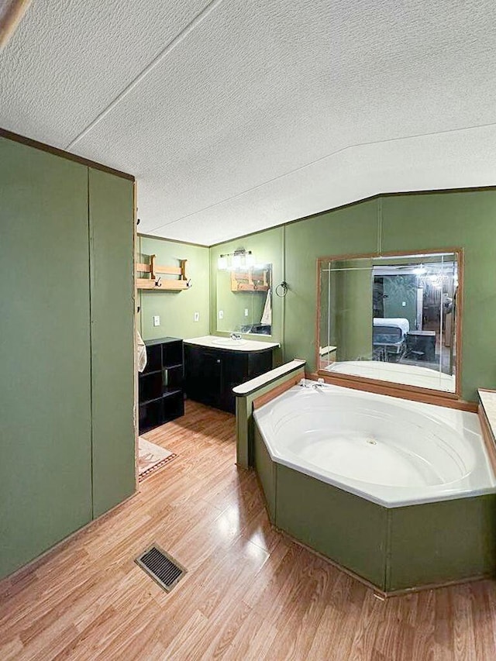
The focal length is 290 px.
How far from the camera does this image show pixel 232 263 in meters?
4.06

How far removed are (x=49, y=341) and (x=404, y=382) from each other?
2967 mm

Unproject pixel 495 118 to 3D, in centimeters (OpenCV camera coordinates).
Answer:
(130, -112, 151)

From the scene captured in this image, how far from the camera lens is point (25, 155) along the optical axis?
1.51 metres

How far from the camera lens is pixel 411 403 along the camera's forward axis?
2670mm

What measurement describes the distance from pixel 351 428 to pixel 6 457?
2.68 m

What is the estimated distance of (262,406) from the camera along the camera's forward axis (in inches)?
103

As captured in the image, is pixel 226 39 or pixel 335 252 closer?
pixel 226 39

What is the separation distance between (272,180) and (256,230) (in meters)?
1.44

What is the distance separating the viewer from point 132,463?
217 centimetres

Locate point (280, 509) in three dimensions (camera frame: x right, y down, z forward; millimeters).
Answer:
(207, 1153, 1843)

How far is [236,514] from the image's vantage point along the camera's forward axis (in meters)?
1.99

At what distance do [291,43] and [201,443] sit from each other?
3002 mm

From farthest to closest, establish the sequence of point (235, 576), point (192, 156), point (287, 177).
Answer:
1. point (287, 177)
2. point (192, 156)
3. point (235, 576)

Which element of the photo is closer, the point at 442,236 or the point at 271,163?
the point at 271,163

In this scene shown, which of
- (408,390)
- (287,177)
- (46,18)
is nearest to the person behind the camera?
(46,18)

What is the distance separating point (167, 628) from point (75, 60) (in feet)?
7.89

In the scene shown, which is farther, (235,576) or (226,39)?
(235,576)

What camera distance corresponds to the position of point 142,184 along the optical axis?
2199 mm

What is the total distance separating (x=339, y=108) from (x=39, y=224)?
1719mm

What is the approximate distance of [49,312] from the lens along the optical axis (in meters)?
1.64

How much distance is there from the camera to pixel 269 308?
3732 millimetres

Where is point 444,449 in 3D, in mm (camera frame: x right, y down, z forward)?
(1491, 906, 2172)
